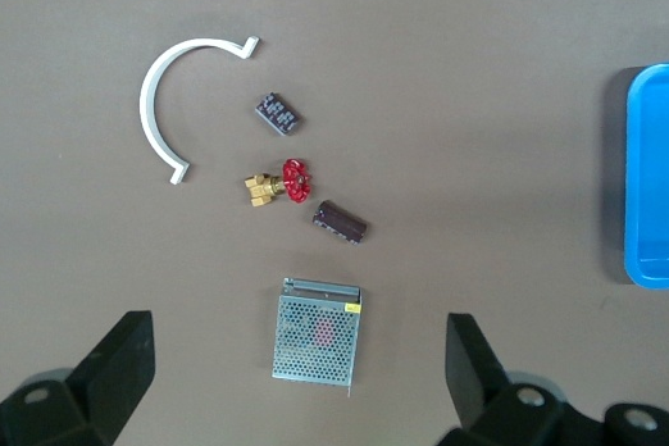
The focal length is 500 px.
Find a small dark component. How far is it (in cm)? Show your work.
Location: (331, 217)
Edges: (317, 209), (363, 234)
Apparent span = sqrt((363 - 317)**2 + (234 - 209)**2) = 52 px
Real span ~ 6.3 cm
Depth = focal length * real span / apparent span = 500 * 6.3 / 52 = 60.6 cm
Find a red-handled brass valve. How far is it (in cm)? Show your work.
Location: (265, 186)
Edges: (245, 185), (309, 179)
Apparent span = sqrt((309 - 245)**2 + (185 - 179)**2) = 64 px
Real span ~ 7.6 cm
Depth = focal length * real span / apparent span = 500 * 7.6 / 64 = 59.4 cm
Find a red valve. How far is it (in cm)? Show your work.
Location: (296, 178)
Edges: (296, 160), (296, 201)
Apparent span = 201 - 160 = 41 px
Real span ~ 4.8 cm
Depth = focal length * real span / apparent span = 500 * 4.8 / 41 = 58.5 cm
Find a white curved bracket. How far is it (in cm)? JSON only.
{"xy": [151, 80], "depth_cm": 58.2}
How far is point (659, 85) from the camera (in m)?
0.573
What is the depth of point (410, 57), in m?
0.584
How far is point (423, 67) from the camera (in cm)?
58.5
